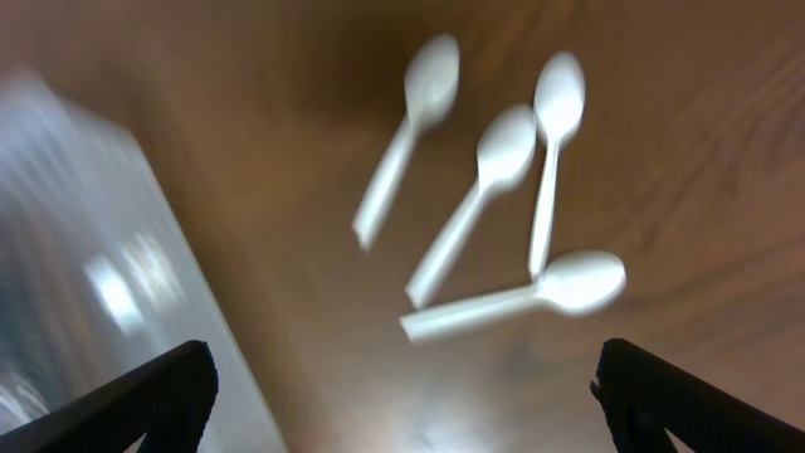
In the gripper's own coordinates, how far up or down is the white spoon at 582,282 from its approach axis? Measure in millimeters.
92 mm down.
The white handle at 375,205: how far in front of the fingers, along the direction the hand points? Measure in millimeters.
About 227 mm.
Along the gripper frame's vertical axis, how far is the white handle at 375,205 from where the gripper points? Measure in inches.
1.9 in down.
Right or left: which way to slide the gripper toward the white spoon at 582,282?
Right.
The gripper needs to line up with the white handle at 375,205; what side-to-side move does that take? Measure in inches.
0.8 in left.
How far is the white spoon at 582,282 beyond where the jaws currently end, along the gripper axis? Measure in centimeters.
About 18.4 cm.
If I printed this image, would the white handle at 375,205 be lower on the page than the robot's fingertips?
No.
